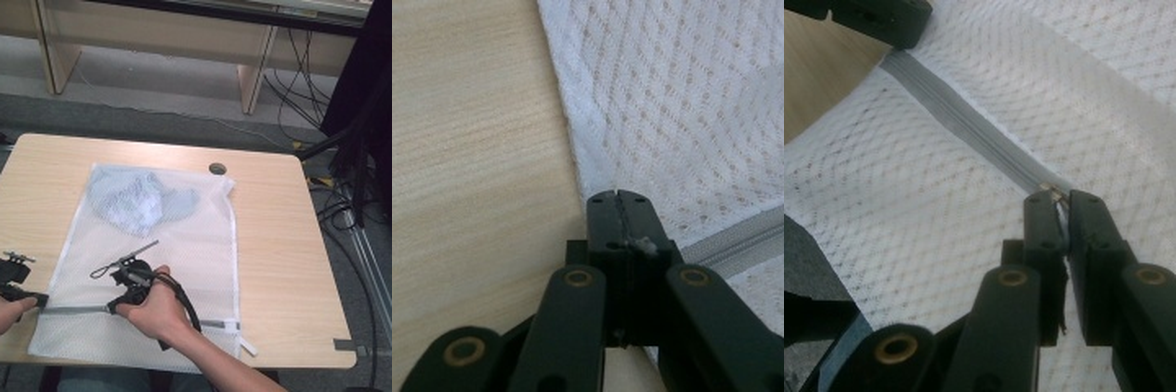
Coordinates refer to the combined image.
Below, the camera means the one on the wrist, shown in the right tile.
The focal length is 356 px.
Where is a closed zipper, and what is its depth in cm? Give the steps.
Position in the image: (969, 123)
Endpoints: (962, 142), (983, 117)
Span in the image = sqrt((983 - 962)^2 + (142 - 117)^2) = 33 px
True span: about 1.5 cm
Depth = focal length * true span / span in the image = 356 * 1.5 / 33 = 16.2 cm
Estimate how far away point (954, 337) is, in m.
0.06
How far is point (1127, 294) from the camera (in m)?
0.07
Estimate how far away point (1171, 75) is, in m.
0.14
